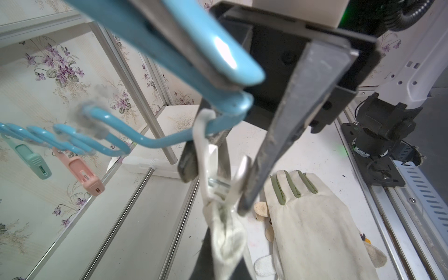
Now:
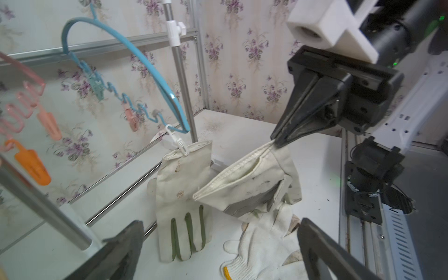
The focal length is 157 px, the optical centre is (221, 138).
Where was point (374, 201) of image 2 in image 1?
[387, 161]
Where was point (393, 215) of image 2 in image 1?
[408, 170]
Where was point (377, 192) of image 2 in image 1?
[387, 150]
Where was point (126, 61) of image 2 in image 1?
[19, 66]
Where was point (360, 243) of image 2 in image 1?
[395, 215]
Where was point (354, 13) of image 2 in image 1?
out of view
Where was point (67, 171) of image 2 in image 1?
out of view
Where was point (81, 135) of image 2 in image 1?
out of view
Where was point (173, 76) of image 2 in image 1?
[110, 74]
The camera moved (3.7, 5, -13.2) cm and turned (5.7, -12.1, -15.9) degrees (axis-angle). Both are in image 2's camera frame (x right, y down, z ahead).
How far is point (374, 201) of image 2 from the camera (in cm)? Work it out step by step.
Match in image 1: (387, 161)
Lens distortion: small
With the camera's turn undone = (387, 161) rotated by (-5.7, 12.1, 15.9) degrees = (467, 255)
Disparity in x = 467 − 374 = 93 px
Pixels from centre = 467 − 221 = 246 px
Depth = (focal length × move right − pixels from centre × move ahead) / disparity = (157 × 3.7 − 246 × (-13.2)) / 93 = (580.9 − (-3247.2)) / 93 = 3828.1 / 93 = 41.2 cm
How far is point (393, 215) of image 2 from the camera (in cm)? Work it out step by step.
Match in image 1: (408, 170)
Lens distortion: small
With the camera's turn undone = (408, 170) rotated by (-5.7, 12.1, 15.9) degrees = (504, 280)
Disparity in x = 504 − 393 = 111 px
Pixels from centre = 504 − 221 = 283 px
Depth = (focal length × move right − pixels from centre × move ahead) / disparity = (157 × 3.7 − 283 × (-13.2)) / 111 = (580.9 − (-3735.6)) / 111 = 4316.5 / 111 = 38.9 cm
